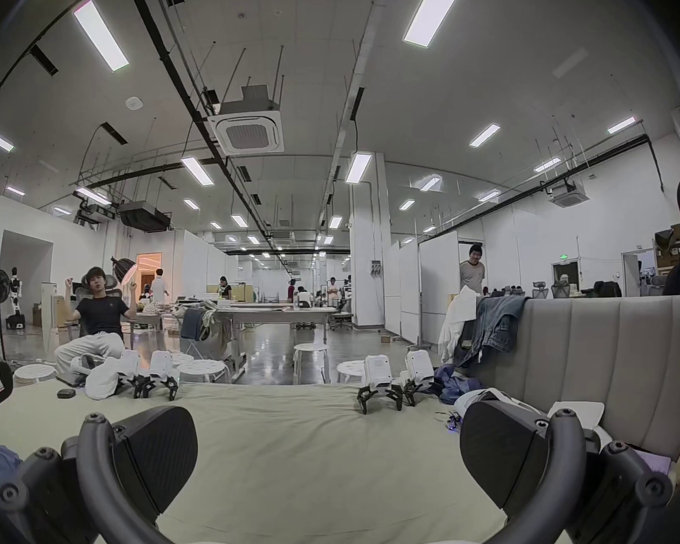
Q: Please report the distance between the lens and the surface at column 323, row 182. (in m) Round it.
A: It's 7.1m away.
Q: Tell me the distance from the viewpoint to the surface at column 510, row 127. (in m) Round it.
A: Its depth is about 4.4m.
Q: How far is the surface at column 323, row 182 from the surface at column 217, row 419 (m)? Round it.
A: I get 7.3m.
